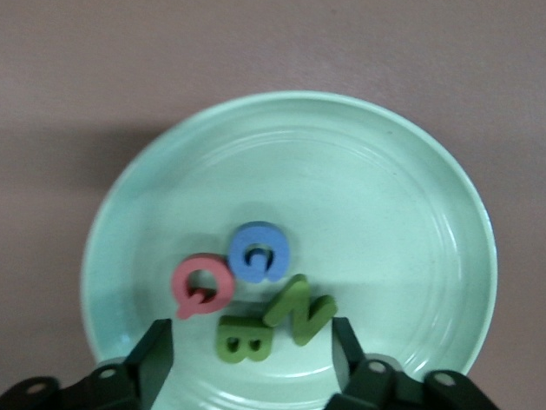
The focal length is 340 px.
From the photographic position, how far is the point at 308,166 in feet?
0.55

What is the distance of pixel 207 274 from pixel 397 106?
0.426 ft

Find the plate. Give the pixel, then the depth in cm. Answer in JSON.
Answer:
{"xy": [358, 189], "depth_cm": 17.1}

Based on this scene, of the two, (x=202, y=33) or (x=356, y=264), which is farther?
(x=356, y=264)

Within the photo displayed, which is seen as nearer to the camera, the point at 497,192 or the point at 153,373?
the point at 153,373

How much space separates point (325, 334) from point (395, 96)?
0.434ft

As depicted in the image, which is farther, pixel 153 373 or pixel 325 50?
pixel 325 50

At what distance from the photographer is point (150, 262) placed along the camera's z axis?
172 mm

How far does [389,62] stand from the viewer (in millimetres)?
162

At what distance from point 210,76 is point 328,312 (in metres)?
0.13

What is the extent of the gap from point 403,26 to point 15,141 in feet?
0.64

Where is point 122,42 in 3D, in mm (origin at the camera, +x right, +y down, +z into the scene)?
(-69, -75, 154)

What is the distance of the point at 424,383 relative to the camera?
0.10 metres

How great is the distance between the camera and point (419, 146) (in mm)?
152

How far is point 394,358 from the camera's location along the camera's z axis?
0.18m

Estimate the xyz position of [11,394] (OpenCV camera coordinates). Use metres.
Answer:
(-0.077, 0.056, 0.098)

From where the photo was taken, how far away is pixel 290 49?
159mm

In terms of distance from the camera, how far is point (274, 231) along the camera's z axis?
0.17m
